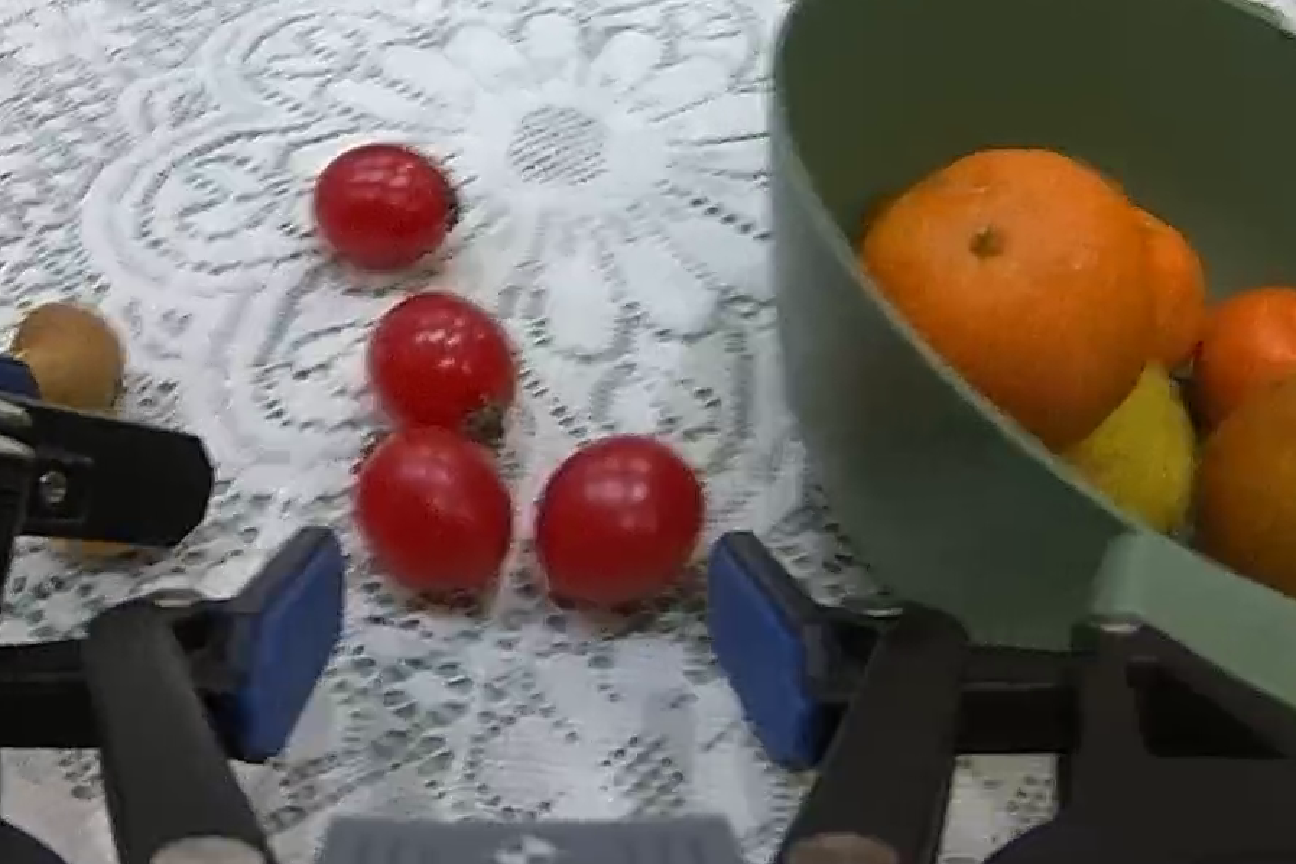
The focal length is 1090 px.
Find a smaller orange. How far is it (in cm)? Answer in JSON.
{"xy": [1263, 337], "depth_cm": 21.3}
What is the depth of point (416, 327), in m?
0.216
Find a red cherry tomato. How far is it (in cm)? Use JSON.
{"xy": [620, 513], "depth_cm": 18.8}
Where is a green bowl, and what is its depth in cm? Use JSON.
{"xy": [918, 57], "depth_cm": 24.4}
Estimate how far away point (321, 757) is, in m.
0.172
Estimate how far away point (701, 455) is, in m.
0.226
